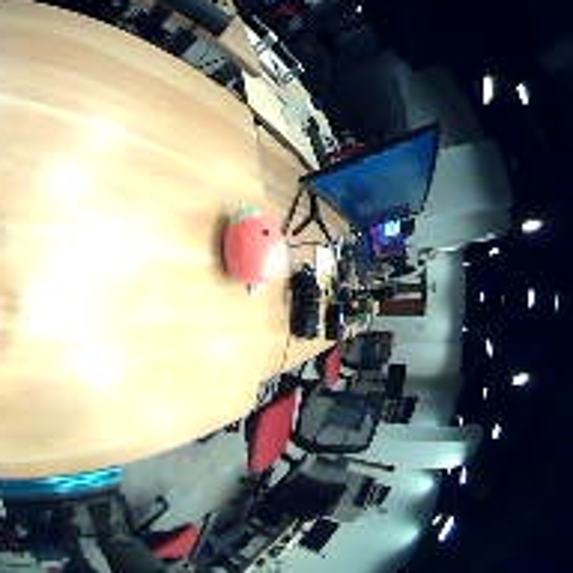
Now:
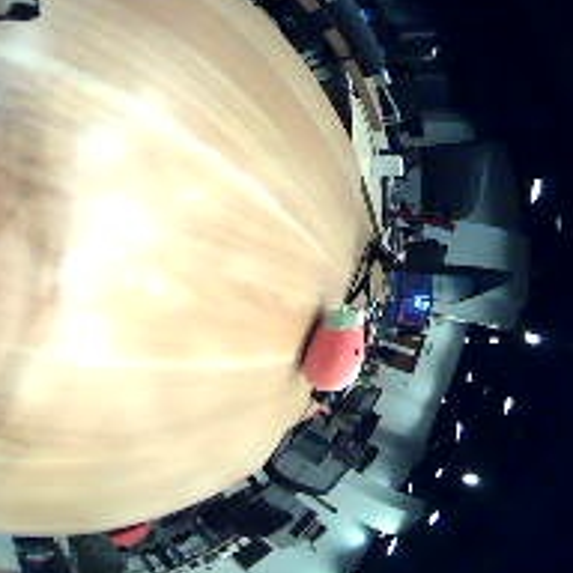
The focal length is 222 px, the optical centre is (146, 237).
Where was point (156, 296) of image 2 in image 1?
[39, 185]
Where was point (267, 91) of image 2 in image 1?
[112, 72]
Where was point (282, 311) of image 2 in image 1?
[166, 208]
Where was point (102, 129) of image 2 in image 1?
[2, 111]
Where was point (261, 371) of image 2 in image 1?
[165, 261]
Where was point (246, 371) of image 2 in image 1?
[144, 255]
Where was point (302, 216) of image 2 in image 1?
[165, 141]
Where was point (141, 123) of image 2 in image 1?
[22, 105]
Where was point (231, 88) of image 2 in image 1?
[80, 77]
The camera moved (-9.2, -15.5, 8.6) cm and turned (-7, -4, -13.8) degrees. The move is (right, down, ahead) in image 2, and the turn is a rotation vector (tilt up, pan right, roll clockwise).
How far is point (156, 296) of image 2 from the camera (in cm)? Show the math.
Match in image 1: (39, 185)
Lens distortion: too large to triangulate
Depth by eye ≈ 14.7 cm
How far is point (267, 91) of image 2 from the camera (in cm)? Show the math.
Match in image 1: (112, 72)
Lens distortion: too large to triangulate
Depth by eye ≈ 18.9 cm
